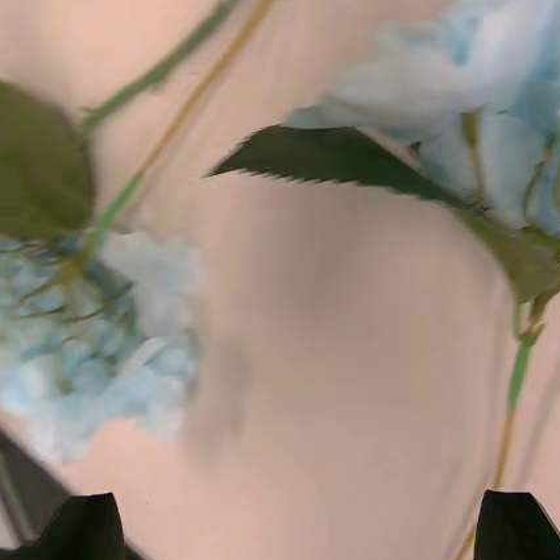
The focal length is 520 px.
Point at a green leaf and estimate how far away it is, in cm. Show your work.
Pixel: (29, 168)
Endpoints: (36, 98), (36, 239)
Size in the image = 239 - 98 = 141 px
Actual size ≈ 8.1 cm
Depth = focal length × actual size / size in the image = 520 × 8.1 / 141 = 29.9 cm
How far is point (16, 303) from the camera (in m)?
0.277
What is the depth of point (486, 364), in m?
0.211
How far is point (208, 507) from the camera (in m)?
0.331
